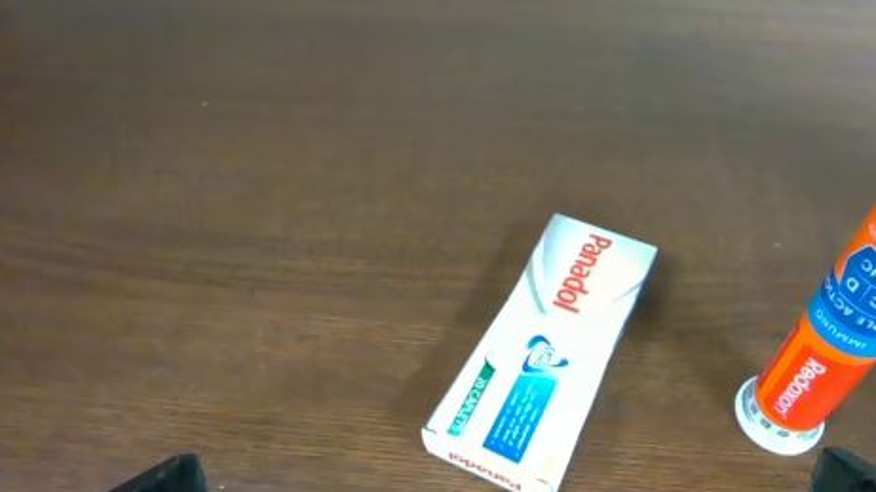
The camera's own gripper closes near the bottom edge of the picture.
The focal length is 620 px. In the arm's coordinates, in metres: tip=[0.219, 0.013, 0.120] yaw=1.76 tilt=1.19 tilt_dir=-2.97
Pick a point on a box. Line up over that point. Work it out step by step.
Box: pixel (542, 361)
Spot straight below the gripper: below the picture
Gap right in the picture ≈ 0.015 m
Gap up in the picture ≈ 0.089 m
Picture right, in the arm's axes = (cos(yaw), sin(yaw)) = (cos(1.76), sin(1.76)) = (-0.188, 0.982)
Picture up, in the arm's axes = (-sin(yaw), cos(yaw)) = (-0.982, -0.188)
Move = gap right · picture right + gap up · picture up = 0.015 · (-0.188, 0.982) + 0.089 · (-0.982, -0.188) = (-0.090, -0.002) m
Goal = tip + move = (0.219, 0.013) + (-0.090, -0.002) = (0.129, 0.011) m
Length of the move = √((-0.090)² + (-0.002)²) = 0.090 m
Already lined up (within 0.02 m)? 0.090 ≥ 0.02, so no
